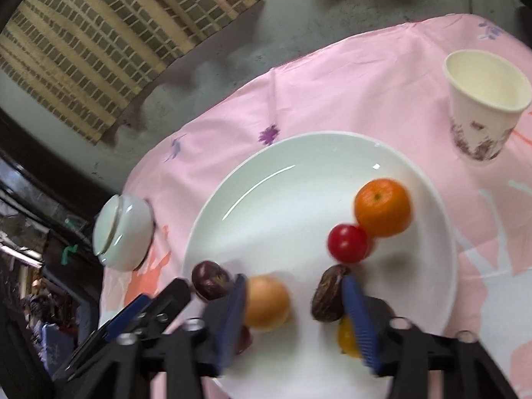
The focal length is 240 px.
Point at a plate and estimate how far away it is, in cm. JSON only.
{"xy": [293, 184], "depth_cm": 23.5}
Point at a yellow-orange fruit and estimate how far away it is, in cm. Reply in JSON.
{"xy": [266, 302], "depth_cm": 17.0}
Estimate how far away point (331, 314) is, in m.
0.144
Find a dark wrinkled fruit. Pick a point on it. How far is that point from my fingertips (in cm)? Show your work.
Where the fingertips would meet: pixel (299, 284), depth ≈ 12.9 cm
Dark wrinkled fruit: pixel (327, 299), depth ≈ 14.6 cm
Forward = object depth − fingertip depth = 14.6 − 12.9 = 1.7 cm
Right of the fingertips ≈ 1.8 cm
Down from the fingertips ≈ 1.5 cm
Distance = √(forward² + right² + down²) = √(1.7² + 1.8² + 1.5²) = 2.9 cm
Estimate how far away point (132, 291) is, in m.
0.326
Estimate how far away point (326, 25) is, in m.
0.593
